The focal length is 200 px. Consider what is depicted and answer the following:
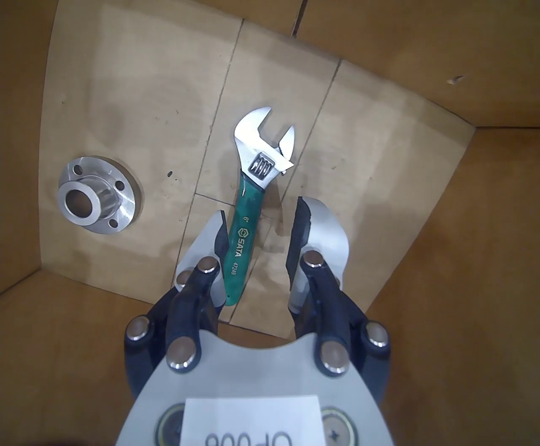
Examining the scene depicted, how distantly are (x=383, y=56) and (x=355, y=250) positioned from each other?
0.13 meters

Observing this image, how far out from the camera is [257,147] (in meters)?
0.13

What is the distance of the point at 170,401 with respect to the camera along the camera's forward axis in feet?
0.16

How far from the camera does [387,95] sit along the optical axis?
120mm

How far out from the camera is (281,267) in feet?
0.55

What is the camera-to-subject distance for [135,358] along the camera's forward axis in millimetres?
60

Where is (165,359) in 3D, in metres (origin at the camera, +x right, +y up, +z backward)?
(-0.027, -0.041, -0.055)

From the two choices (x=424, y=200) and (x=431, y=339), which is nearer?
(x=431, y=339)

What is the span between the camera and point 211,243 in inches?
3.97

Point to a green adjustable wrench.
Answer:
(249, 203)

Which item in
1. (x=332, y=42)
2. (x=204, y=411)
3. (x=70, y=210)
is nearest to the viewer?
(x=204, y=411)

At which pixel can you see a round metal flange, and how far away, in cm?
(94, 194), 12.1 cm

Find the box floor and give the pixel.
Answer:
(127, 105)

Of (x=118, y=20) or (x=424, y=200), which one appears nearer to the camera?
(x=118, y=20)

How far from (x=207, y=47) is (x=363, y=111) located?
0.10 m

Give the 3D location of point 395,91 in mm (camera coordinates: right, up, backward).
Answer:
(84, 78, -119)

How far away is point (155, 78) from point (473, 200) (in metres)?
0.22

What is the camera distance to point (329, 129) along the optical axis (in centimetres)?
13.0

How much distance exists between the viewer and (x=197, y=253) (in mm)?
97

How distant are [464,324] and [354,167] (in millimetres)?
115
